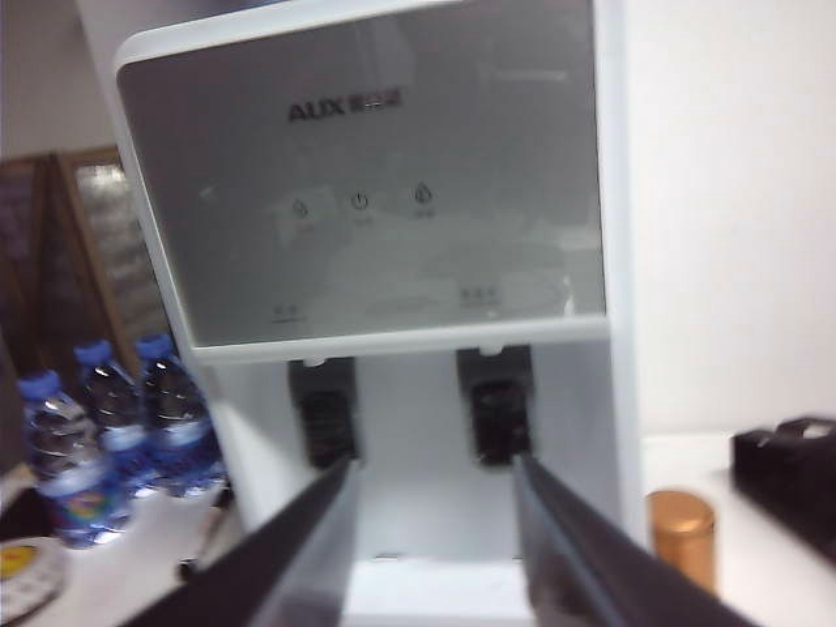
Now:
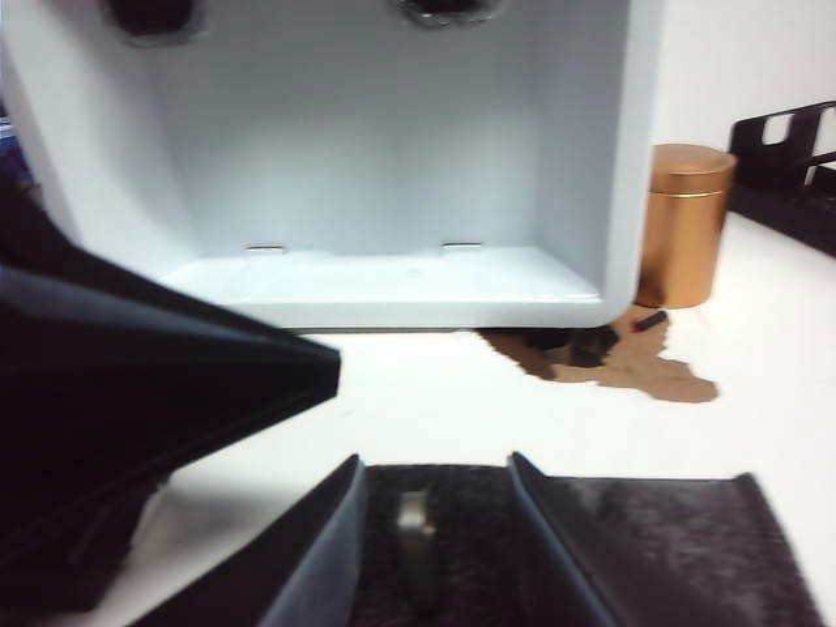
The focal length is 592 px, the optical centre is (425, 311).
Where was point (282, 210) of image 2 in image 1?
[401, 533]
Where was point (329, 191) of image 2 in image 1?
[433, 524]
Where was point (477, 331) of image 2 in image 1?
out of view
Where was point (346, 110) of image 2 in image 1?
[446, 484]
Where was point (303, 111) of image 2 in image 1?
[419, 484]
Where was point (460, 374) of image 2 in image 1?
out of view
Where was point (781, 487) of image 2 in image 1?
out of view
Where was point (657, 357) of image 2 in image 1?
out of view
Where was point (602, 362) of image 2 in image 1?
out of view
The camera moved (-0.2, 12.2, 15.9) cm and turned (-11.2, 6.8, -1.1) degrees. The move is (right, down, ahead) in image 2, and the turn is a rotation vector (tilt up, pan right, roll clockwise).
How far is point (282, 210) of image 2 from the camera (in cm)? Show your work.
Match in image 1: (401, 533)
Lens distortion: small
With the camera's turn undone = (401, 533) rotated by (11.2, -6.8, 1.1) degrees = (330, 409)
Disparity in y = 409 - 210 = 199 px
Pixels from centre = 409 - 311 = 98 px
Depth = (focal length * move down - pixels from centre * move ahead) / disparity = (592 * 12.2 - 98 * 15.9) / 199 = (7222.4 - 1558.2) / 199 = 5664.2 / 199 = 28.5 cm
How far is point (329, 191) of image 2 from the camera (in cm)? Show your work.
Match in image 1: (433, 524)
Lens distortion: small
With the camera's turn undone = (433, 524) rotated by (11.2, -6.8, 1.1) degrees = (361, 401)
Disparity in y = 401 - 191 = 210 px
Pixels from centre = 401 - 311 = 90 px
Depth = (focal length * move down - pixels from centre * move ahead) / disparity = (592 * 12.2 - 90 * 15.9) / 210 = (7222.4 - 1431) / 210 = 5791.4 / 210 = 27.6 cm
